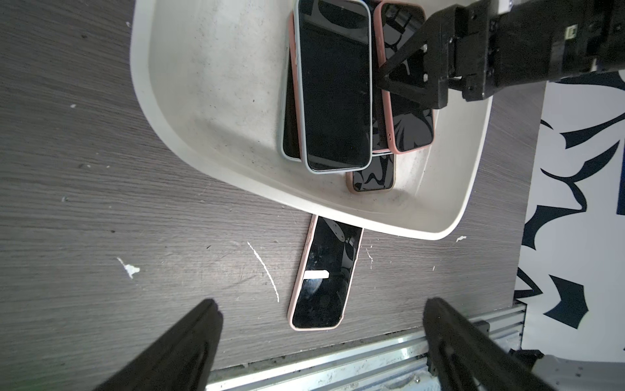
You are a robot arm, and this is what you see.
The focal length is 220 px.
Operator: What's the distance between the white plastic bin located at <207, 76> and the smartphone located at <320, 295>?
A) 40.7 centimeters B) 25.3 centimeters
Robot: B
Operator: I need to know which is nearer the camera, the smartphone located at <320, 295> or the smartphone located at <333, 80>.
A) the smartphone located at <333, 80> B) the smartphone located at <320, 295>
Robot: A
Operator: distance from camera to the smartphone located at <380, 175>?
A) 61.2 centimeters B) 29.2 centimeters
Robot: B
